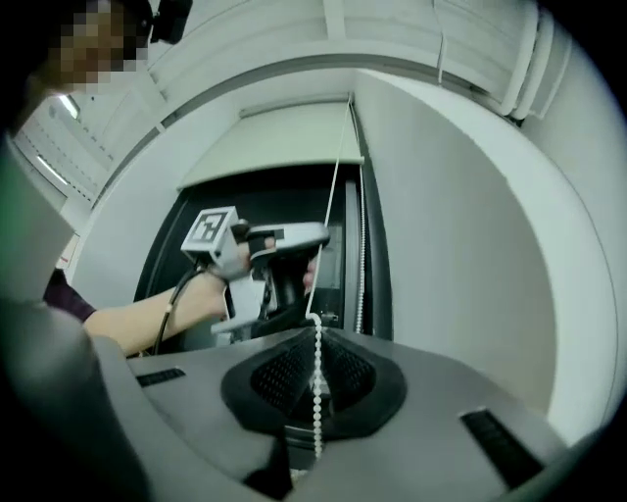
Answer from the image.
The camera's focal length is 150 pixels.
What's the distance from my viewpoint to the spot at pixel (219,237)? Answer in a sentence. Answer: The depth is 0.151 meters.
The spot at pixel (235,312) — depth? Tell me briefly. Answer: Depth: 0.148 meters.
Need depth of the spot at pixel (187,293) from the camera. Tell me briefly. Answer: Estimated at 0.157 meters.
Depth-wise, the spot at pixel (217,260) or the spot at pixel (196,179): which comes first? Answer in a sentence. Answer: The spot at pixel (217,260) is nearer the lens.
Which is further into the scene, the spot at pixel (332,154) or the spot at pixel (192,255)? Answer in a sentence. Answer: The farther one is the spot at pixel (332,154).
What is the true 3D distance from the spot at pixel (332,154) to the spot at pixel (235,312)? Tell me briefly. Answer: approx 0.481 meters
